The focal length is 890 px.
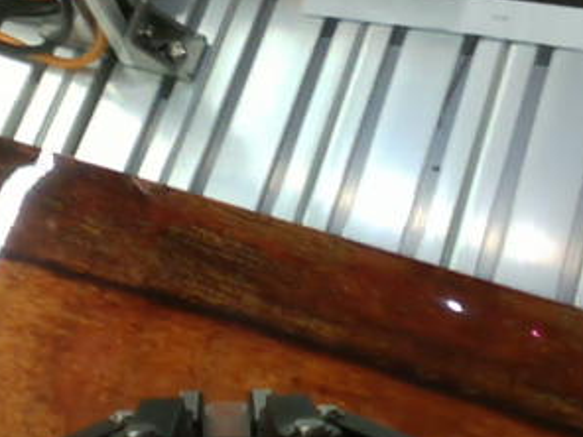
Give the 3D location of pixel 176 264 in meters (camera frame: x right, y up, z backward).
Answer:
(-0.062, -0.025, -0.479)

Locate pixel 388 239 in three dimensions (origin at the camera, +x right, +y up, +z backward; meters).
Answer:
(0.052, -0.011, -0.477)

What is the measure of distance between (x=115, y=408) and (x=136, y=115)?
166 mm

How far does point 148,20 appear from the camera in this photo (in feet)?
1.646

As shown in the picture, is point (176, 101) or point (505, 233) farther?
point (176, 101)

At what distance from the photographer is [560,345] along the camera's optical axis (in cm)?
45.1

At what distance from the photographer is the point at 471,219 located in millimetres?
477

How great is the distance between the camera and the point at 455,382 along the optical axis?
449 mm

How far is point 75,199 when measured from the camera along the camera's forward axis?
1.625 ft

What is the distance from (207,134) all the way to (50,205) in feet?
0.320

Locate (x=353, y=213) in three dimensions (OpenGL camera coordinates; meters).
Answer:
(0.033, 0.003, -0.483)

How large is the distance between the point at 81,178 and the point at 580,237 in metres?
0.271

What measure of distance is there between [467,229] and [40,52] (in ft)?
0.880

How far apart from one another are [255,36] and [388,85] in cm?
8.6

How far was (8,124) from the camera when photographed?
1.694 ft

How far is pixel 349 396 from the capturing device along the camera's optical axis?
17.72 inches

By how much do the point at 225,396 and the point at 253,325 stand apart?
1.50 inches

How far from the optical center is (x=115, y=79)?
0.520 m

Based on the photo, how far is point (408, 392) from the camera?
449 millimetres

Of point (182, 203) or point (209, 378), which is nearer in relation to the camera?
point (209, 378)

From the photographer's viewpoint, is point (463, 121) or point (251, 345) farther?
point (463, 121)
